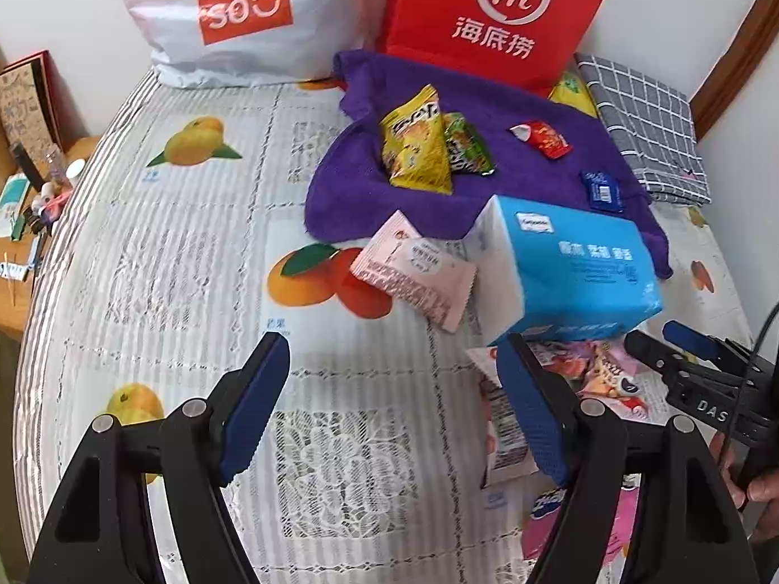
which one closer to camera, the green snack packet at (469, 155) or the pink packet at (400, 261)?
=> The pink packet.
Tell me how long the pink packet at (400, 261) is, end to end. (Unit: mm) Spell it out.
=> Seventy-seven millimetres.
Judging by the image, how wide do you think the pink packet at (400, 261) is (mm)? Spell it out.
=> Forty-three millimetres.
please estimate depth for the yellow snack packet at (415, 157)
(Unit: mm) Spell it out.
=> Two hundred forty millimetres.
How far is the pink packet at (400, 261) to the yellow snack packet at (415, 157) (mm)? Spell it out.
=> Seventy-five millimetres.
